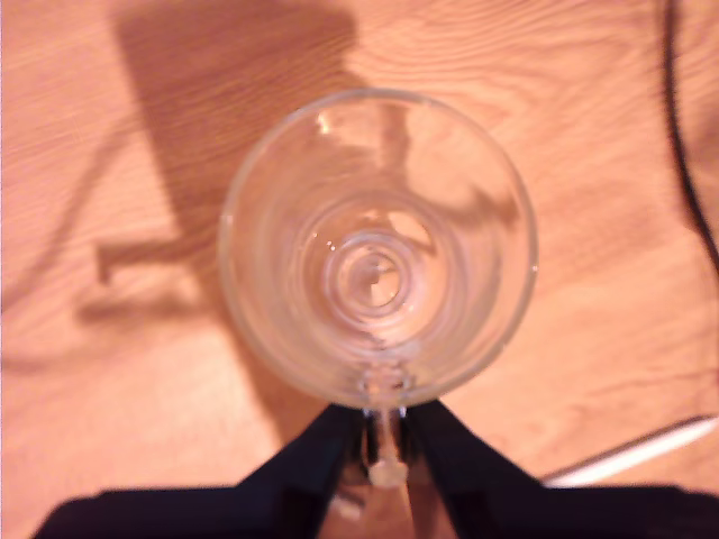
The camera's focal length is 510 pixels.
Prompt: Now find how far the pen at x=629, y=454 is from pixel x=574, y=80. Give it in millimetres.
Response: Approximately 198 mm.

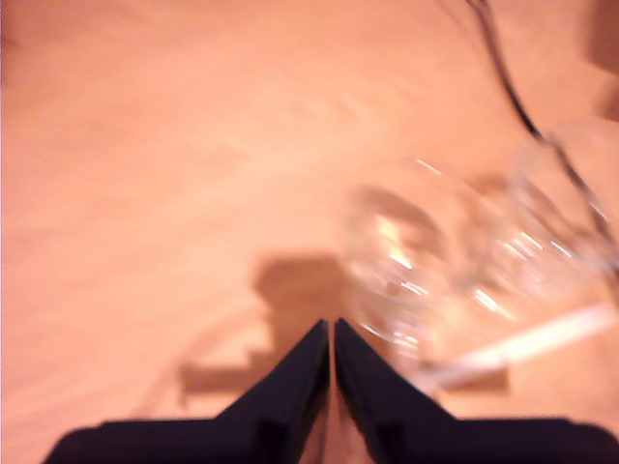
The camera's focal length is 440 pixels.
Prompt: Now find how far the bare counter at x=146, y=174 is from the pen at x=541, y=338. Give it in millimetres.
Response: Approximately 287 mm.

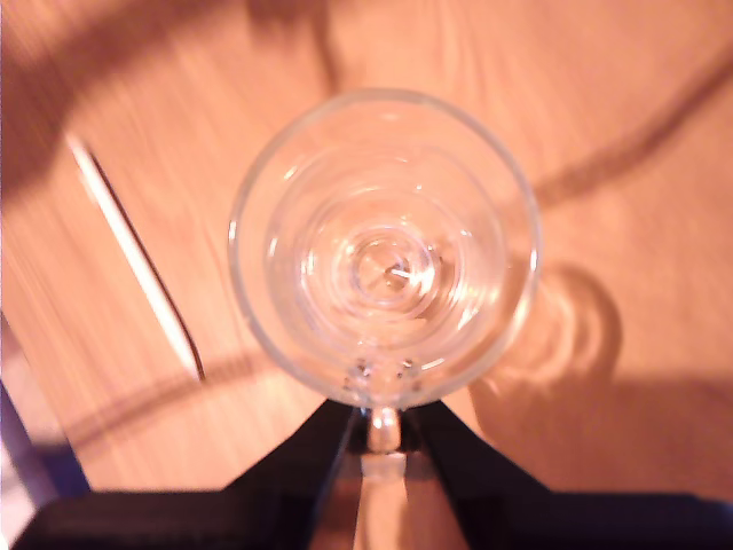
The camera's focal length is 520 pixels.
Prompt: Now find how far the pen at x=133, y=258 is from pixel x=288, y=18. Give it in millimetres.
Response: Approximately 165 mm.

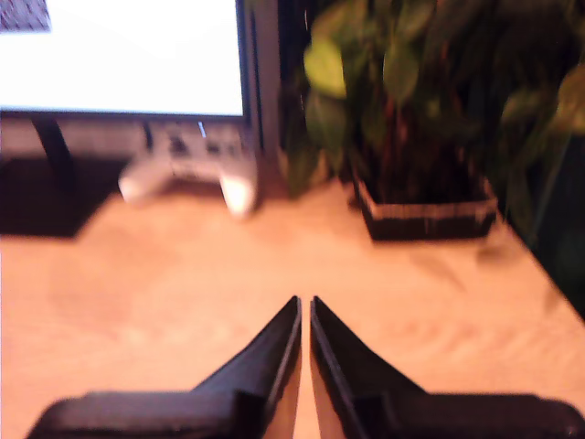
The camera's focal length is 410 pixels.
Prompt: Now find how far pixel x=193, y=374 is from pixel x=526, y=43. Give it in millimetres.
Response: Approximately 354 mm.

